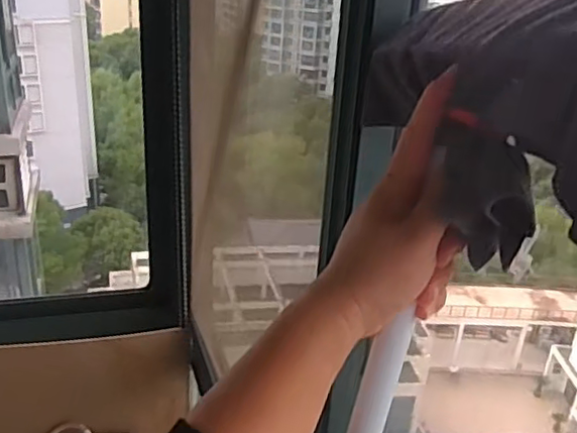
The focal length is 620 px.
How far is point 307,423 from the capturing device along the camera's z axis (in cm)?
36.6

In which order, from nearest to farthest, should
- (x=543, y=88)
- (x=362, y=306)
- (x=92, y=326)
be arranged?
(x=543, y=88), (x=362, y=306), (x=92, y=326)

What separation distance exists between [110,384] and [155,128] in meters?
0.560

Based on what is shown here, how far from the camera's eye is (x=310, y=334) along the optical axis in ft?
1.156

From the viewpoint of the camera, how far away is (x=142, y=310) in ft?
4.504

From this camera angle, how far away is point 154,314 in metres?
1.382

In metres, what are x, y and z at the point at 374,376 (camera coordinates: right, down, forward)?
(0.055, 0.105, 0.403)

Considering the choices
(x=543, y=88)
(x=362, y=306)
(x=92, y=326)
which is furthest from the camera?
(x=92, y=326)

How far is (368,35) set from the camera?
0.479 m

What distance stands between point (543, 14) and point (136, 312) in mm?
1196

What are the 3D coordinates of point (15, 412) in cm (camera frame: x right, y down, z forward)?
(-57.4, 41.1, 121.0)

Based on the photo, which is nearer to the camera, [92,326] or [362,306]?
[362,306]

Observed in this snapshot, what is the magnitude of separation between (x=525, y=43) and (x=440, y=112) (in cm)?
6.2

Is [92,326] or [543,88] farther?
[92,326]

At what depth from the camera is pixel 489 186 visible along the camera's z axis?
340 millimetres

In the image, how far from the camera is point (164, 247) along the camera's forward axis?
1.386 metres

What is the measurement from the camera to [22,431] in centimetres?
122.3

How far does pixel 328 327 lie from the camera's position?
35.2cm

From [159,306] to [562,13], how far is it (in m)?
1.199

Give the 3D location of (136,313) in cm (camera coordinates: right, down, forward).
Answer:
(-34.9, 22.2, 136.6)

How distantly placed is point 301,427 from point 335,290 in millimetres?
85

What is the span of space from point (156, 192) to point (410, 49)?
101.6 cm
